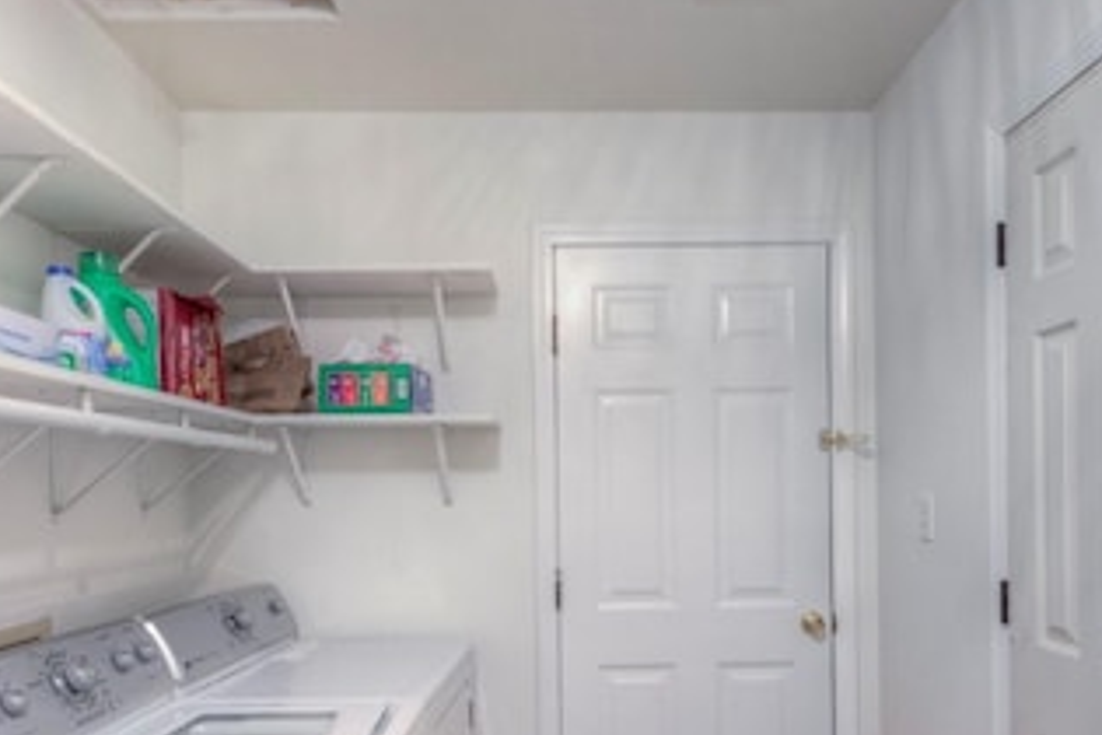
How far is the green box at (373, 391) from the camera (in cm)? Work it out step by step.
Opposite edges: (314, 387), (433, 387)
True span ≈ 31.6 cm
Apparent span = 433 − 314 = 119 px
Focal length ≈ 880 px
Depth = focal length × true span ÷ apparent span = 880 × 31.6 ÷ 119 = 233.7 cm
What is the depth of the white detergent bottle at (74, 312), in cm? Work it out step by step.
Opposite edges: (51, 264), (97, 373)
True span ≈ 21.2 cm
Apparent span = √((97 − 51)² + (373 − 264)²) = 118 px
Depth = focal length × true span ÷ apparent span = 880 × 21.2 ÷ 118 = 158.1 cm
